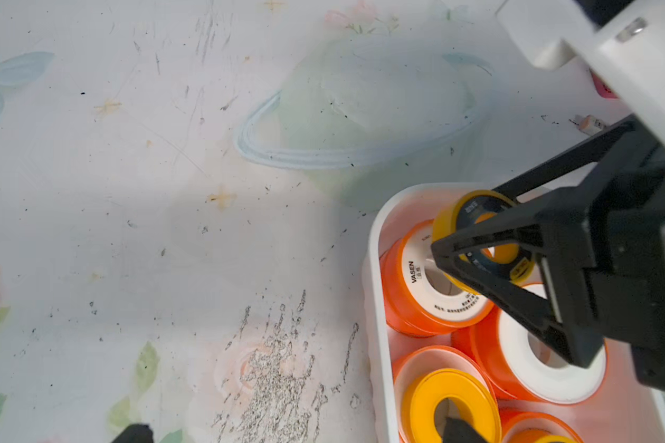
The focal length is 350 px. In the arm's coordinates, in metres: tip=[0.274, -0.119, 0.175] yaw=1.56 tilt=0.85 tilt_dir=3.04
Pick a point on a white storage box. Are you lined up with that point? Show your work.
White storage box: at (620, 421)
Going straight down, the gripper lands at: (271, 392)
Offset right in the image ≈ 0.217 m
Offset up in the image ≈ -0.016 m
Image right, in the arm's axes = (cos(yaw), sin(yaw)) = (cos(1.56), sin(1.56)) = (0.011, 1.000)
Image up, in the arm's axes = (-sin(yaw), cos(yaw)) = (-1.000, 0.011)
Move = offset right × image right + offset up × image up = 0.217 × (0.011, 1.000) + (-0.016) × (-1.000, 0.011) = (0.018, 0.217) m
Goal = tip + move = (0.274, -0.119) + (0.018, 0.217) = (0.292, 0.098) m
Distance to move = √(0.018² + 0.217²) = 0.218 m
Lined up (within 0.02 m)? 0.218 ≥ 0.02, so no
